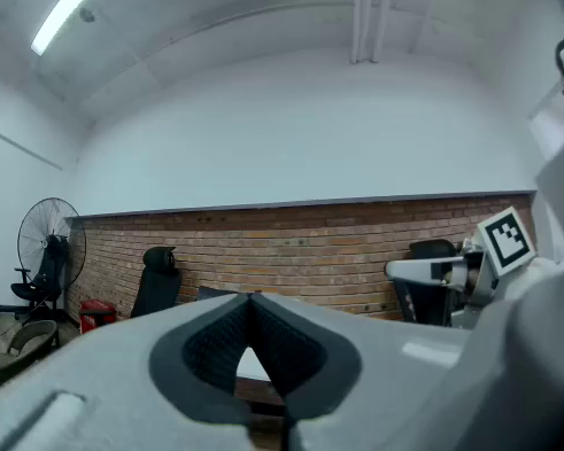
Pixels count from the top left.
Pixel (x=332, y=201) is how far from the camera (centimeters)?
It's about 102.1 cm away.
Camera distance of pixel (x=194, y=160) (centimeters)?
Maybe 113.1 cm.
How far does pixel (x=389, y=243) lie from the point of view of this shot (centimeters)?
Close to 104.1 cm.
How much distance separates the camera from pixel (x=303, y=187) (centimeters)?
Its depth is about 101.1 cm.
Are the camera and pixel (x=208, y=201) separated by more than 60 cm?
yep
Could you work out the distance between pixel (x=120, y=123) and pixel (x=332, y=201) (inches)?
104.0 in or so.
